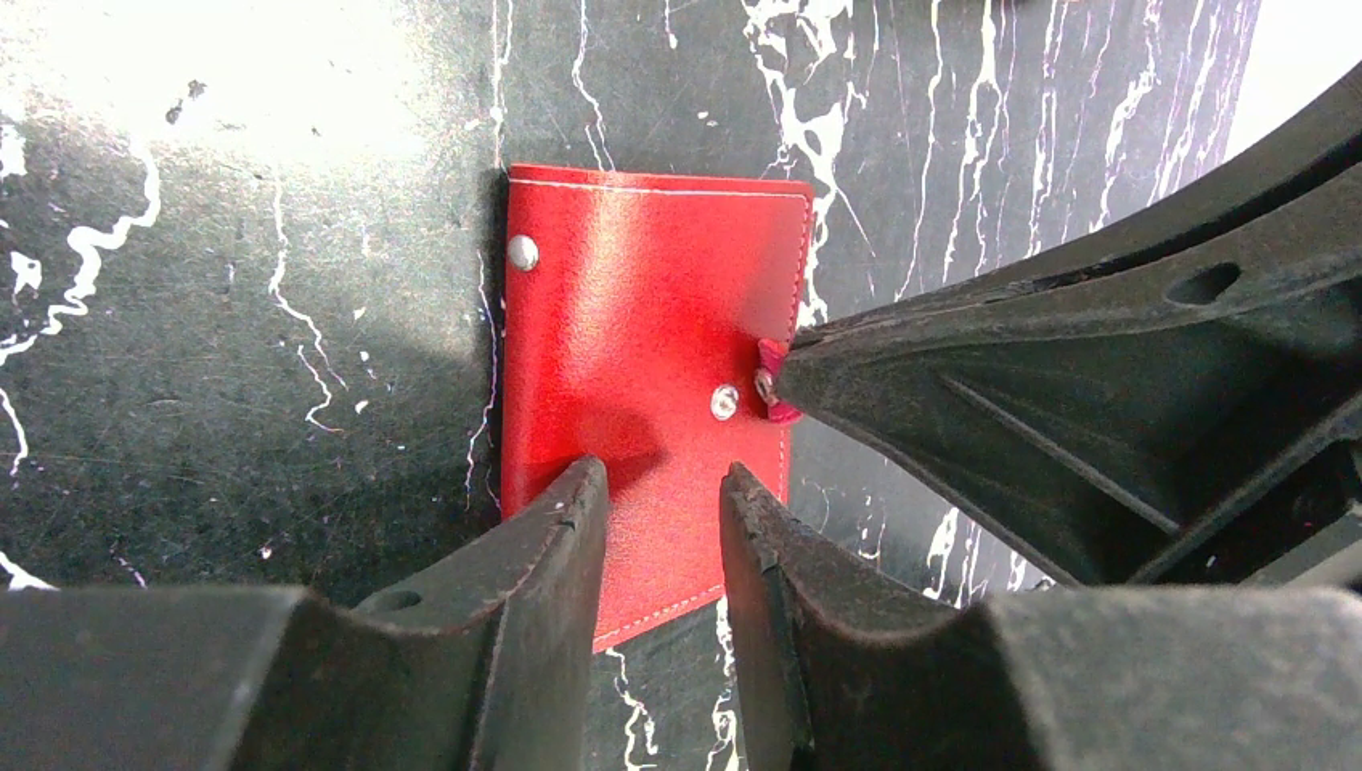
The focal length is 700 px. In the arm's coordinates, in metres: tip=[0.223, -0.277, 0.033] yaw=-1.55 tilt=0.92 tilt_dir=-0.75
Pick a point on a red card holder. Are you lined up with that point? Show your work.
Red card holder: at (649, 297)
Where the gripper would land if it went straight down: (628, 462)
Error right in the image ≈ 0.004 m
Error up in the image ≈ 0.036 m
Image right, in the arm's axes = (cos(yaw), sin(yaw)) = (cos(-1.55), sin(-1.55)) = (0.021, -1.000)
Image up, in the arm's axes = (-sin(yaw), cos(yaw)) = (1.000, 0.021)
Move = error right × image right + error up × image up = 0.004 × (0.021, -1.000) + 0.036 × (1.000, 0.021) = (0.036, -0.003) m
New position = tip + move = (0.223, -0.277) + (0.036, -0.003) = (0.259, -0.280) m
Length of the move = √(0.036² + (-0.003)²) = 0.036 m
Lined up (within 0.02 m)? 0.036 ≥ 0.02, so no
